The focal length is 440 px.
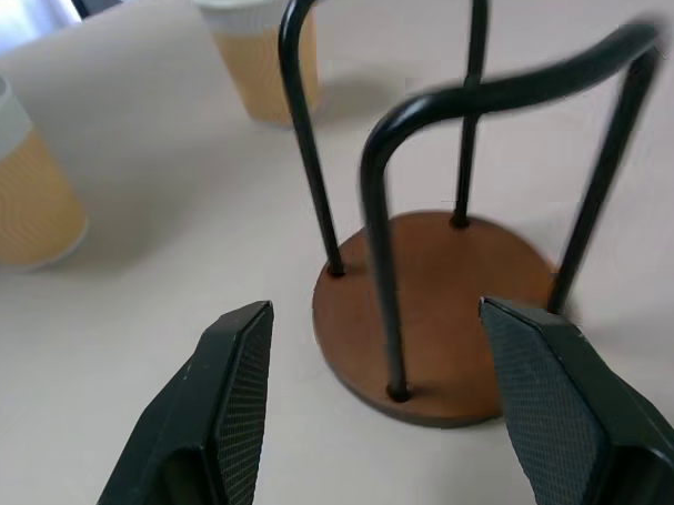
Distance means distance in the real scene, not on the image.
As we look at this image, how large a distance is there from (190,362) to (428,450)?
0.103 metres

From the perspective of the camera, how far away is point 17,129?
204 millimetres

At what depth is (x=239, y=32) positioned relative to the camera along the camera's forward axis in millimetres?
260

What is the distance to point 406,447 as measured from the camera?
0.485 feet

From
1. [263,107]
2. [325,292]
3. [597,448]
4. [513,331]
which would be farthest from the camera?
[263,107]

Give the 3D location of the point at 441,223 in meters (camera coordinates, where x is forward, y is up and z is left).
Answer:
(0.206, 0.013, -0.049)

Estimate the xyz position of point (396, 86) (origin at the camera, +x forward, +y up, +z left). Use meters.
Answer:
(0.300, 0.113, -0.041)

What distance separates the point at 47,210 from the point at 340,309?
16.4 centimetres

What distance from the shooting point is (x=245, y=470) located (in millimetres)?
73

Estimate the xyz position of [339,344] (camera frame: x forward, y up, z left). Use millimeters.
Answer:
(175, -37, -1)

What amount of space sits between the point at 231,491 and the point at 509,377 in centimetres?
5.7

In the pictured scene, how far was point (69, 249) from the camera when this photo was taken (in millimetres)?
244

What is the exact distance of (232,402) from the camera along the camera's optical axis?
0.067m

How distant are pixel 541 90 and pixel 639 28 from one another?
0.028m

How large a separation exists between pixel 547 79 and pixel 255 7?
0.222 metres

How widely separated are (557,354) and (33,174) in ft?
0.789

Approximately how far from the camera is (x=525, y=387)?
8.2 centimetres

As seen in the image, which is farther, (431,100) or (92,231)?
(92,231)

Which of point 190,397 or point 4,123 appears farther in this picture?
point 4,123

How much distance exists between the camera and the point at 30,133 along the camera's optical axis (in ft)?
0.691

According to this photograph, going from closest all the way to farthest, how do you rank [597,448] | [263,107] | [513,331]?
1. [597,448]
2. [513,331]
3. [263,107]

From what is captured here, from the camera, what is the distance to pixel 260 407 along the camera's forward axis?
8.3cm

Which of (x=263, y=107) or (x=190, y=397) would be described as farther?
(x=263, y=107)
